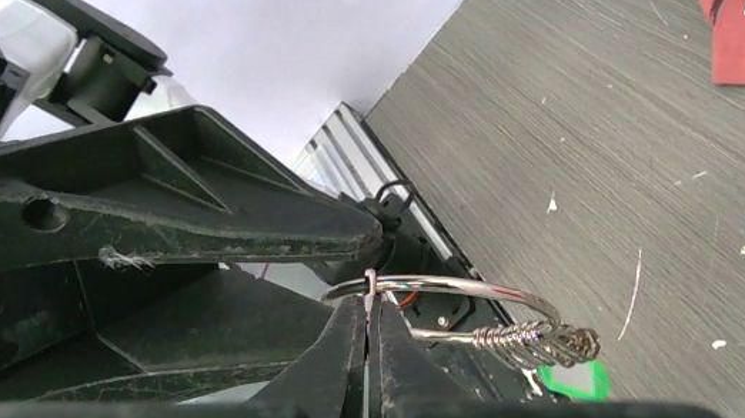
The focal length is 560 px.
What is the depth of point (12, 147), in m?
0.139
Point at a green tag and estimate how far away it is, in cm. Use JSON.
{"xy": [585, 383], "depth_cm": 46.1}
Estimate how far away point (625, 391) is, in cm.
43.9
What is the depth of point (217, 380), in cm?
15.9
